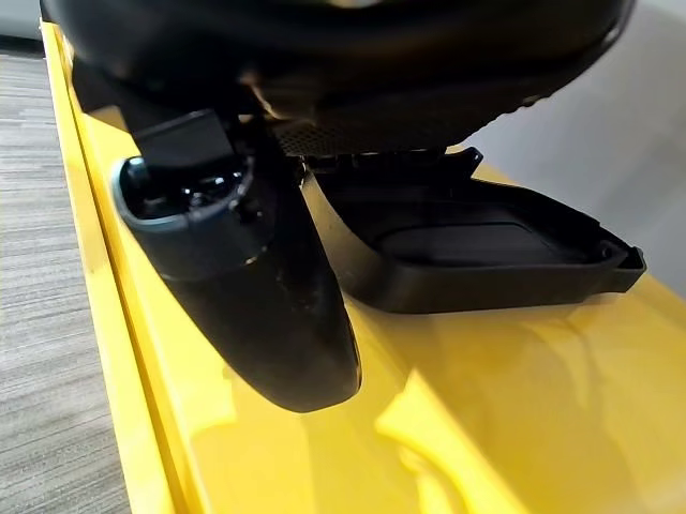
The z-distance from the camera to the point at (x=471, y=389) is 16 centimetres.
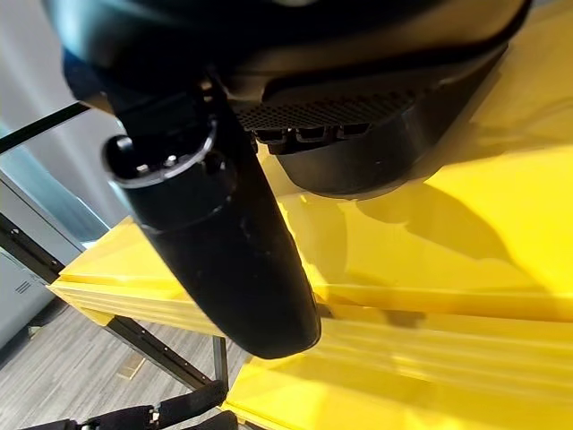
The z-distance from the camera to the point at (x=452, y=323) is 11 centimetres.
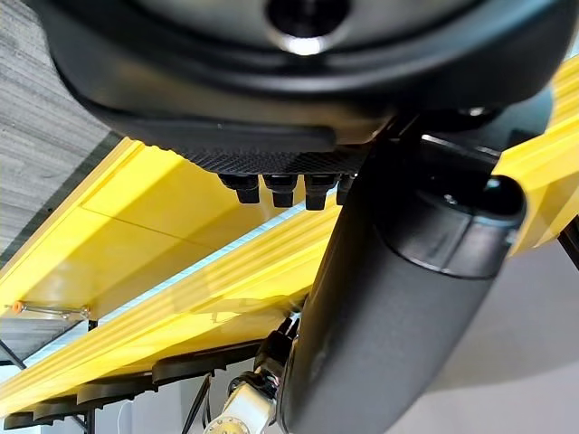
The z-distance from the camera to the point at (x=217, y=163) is 9 centimetres.
